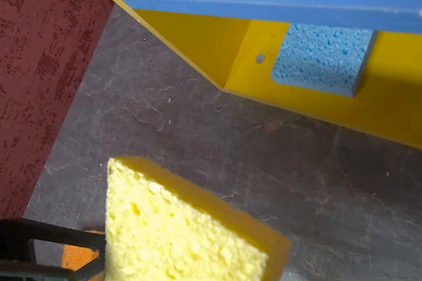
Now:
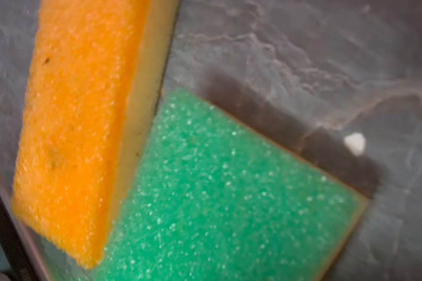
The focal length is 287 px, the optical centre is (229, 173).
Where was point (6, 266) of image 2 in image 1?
out of view
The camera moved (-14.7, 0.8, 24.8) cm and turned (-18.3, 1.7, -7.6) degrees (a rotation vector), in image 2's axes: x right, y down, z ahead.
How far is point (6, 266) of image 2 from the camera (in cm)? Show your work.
Same point in image 1: out of view, so can't triangulate
Depth by eye ≈ 17.3 cm
